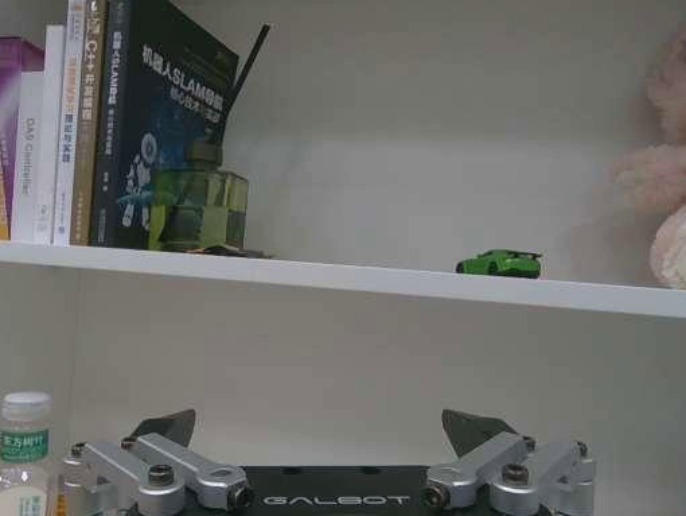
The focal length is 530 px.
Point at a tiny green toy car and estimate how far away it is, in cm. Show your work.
Location: (499, 263)
Endpoints: (462, 260), (541, 265)
Span in pixels = √((541 - 462)² + (265 - 260)²) = 79 px
Actual span ≈ 6.4 cm
Depth = focal length × actual span / span in pixels = 530 × 6.4 / 79 = 42.9 cm
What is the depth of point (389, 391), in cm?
60.8
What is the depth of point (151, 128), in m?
0.522
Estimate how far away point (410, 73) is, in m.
0.598
